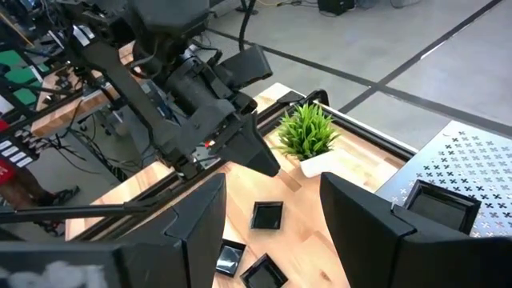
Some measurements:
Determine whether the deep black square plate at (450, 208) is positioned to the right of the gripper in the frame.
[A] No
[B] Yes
B
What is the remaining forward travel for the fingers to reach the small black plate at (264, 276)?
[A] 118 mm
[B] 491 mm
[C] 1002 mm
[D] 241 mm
D
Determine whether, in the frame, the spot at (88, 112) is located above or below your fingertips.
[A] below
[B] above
B
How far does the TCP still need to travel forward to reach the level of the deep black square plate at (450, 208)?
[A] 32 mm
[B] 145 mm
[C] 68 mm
B
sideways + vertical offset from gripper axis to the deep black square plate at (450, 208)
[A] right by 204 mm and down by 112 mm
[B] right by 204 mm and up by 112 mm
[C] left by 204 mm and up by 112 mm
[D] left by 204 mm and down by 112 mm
A
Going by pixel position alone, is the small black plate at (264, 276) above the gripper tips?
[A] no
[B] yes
A
